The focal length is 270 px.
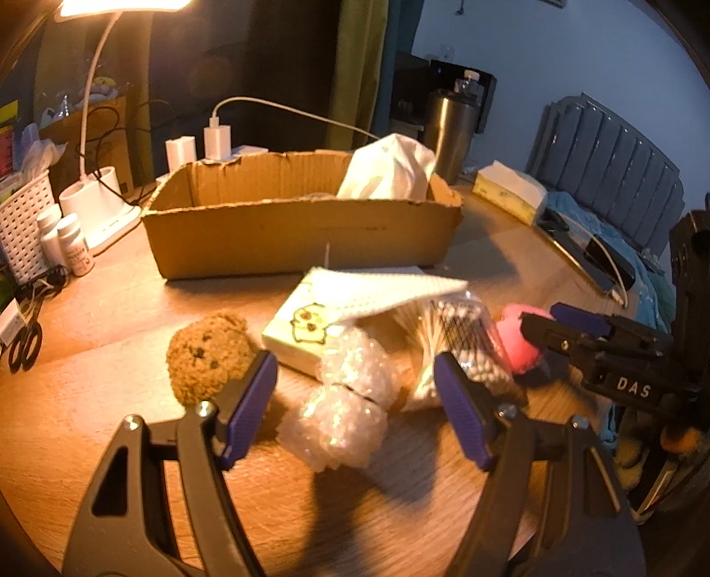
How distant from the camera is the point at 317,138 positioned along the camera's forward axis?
90.9 cm

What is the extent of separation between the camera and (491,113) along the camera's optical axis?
1.52 meters

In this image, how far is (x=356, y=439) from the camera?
94 millimetres

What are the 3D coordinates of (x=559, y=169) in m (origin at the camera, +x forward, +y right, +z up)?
(1.440, 1.536, 0.871)

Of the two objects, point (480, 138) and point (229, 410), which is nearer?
point (229, 410)

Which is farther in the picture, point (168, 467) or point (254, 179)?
point (254, 179)

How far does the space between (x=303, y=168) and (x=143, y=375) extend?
25.1 centimetres

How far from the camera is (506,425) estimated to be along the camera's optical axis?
0.06m

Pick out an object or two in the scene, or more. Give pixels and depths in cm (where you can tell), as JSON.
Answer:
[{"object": "small tissue pack", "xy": [302, 333], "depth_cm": 15.2}, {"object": "cardboard box", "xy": [302, 240], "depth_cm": 19.8}, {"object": "lit desk lamp", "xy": [102, 187]}, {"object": "white cloth sheet", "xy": [391, 289], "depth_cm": 17.5}, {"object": "brown plush", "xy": [209, 351], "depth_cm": 12.8}, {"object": "bubble wrap wad", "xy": [346, 400], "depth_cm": 10.6}]

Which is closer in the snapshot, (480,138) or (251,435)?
(251,435)

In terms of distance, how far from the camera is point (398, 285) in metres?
0.18

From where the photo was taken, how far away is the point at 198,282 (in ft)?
0.67

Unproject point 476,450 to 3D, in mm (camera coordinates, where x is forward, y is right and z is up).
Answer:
(66, 38, -50)

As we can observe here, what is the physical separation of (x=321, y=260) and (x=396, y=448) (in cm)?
15.0

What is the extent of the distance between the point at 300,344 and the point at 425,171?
0.22 m

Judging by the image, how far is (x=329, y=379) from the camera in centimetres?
12.0

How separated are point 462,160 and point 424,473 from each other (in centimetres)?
45.2

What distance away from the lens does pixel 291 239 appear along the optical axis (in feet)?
0.64
